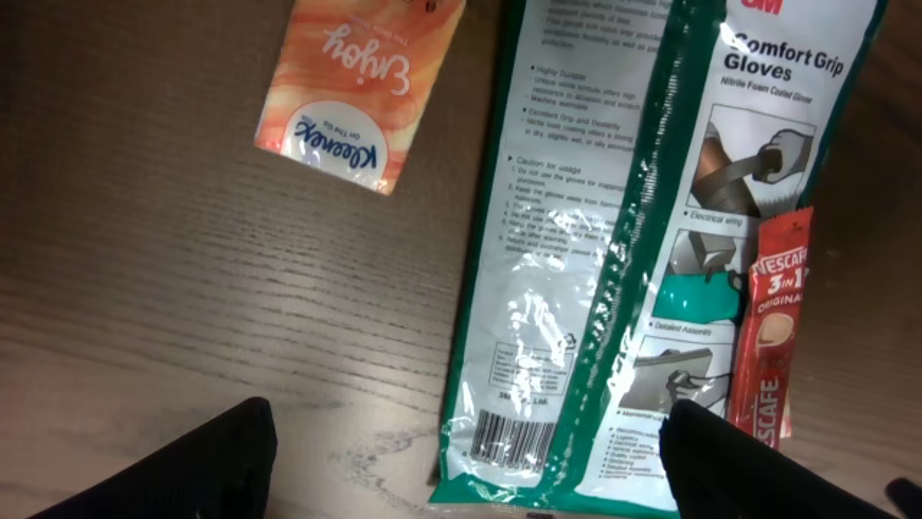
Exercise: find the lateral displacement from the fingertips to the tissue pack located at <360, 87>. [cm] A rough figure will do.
left 3 centimetres

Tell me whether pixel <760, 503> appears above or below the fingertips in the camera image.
below

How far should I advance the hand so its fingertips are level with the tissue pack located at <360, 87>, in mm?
98 millimetres

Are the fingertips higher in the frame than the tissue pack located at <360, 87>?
no

